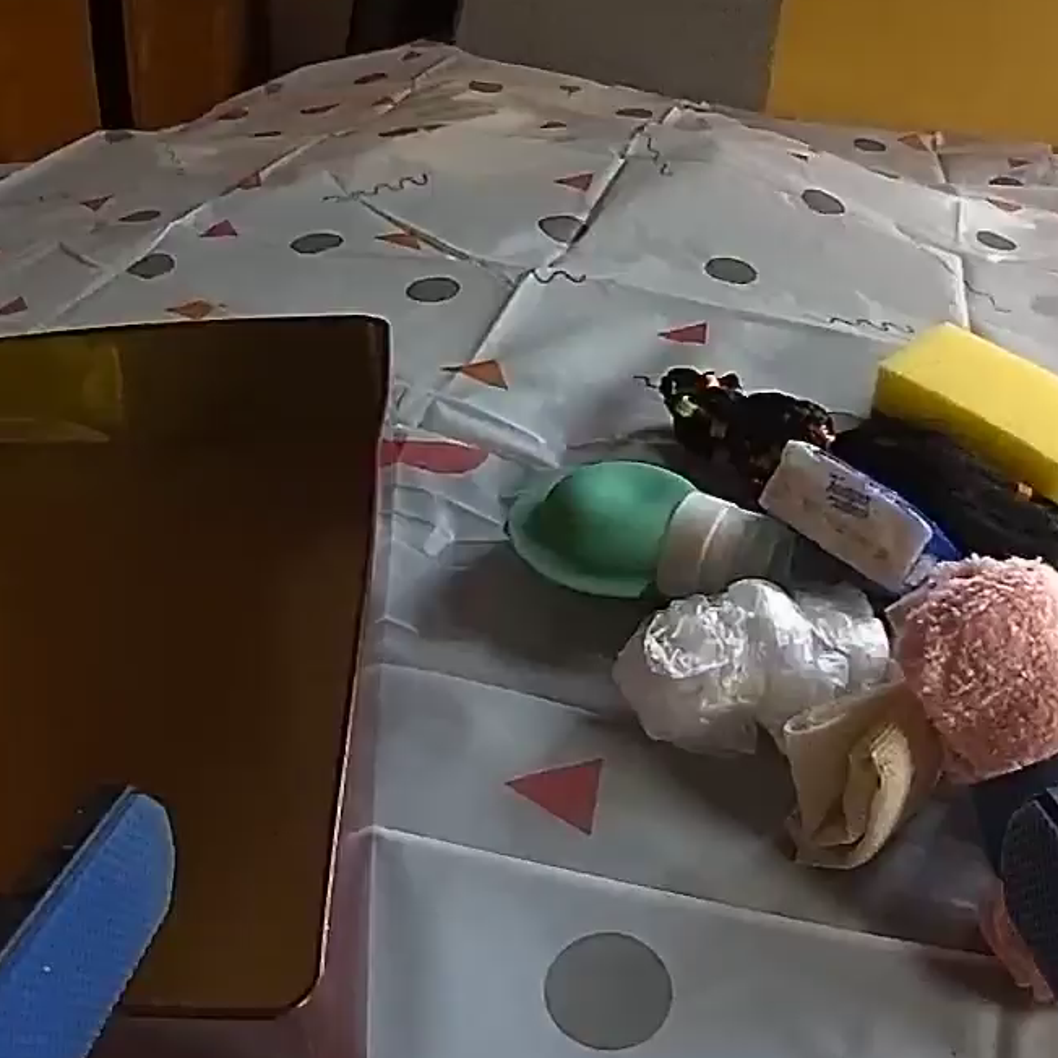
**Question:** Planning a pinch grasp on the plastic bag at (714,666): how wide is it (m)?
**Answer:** Around 0.039m, I'd say.

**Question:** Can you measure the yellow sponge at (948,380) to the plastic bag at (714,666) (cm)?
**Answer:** It's about 22.0cm.

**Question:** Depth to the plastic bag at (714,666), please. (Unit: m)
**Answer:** Roughly 0.261m.

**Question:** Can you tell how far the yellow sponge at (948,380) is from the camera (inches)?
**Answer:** Somewhere near 16.3in.

